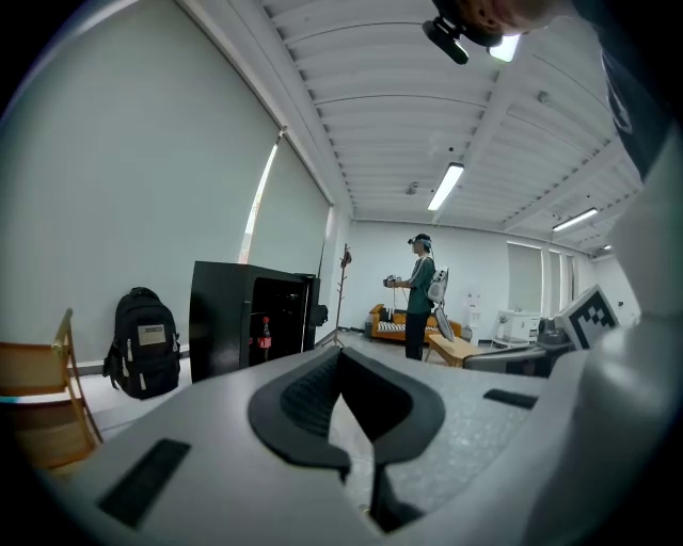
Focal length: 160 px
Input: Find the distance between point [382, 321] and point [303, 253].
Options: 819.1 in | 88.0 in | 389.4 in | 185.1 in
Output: 88.0 in
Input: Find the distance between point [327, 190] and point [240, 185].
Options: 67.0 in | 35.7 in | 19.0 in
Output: 67.0 in
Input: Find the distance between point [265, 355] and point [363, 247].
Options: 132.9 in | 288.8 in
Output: 132.9 in
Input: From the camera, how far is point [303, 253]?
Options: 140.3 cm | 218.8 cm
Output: 218.8 cm
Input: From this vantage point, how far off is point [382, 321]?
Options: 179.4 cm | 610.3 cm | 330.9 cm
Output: 330.9 cm
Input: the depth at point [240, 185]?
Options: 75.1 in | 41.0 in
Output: 41.0 in
